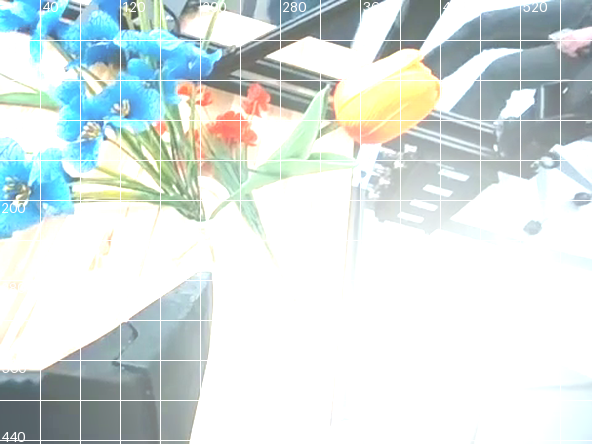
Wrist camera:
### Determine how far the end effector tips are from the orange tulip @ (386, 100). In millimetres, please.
103

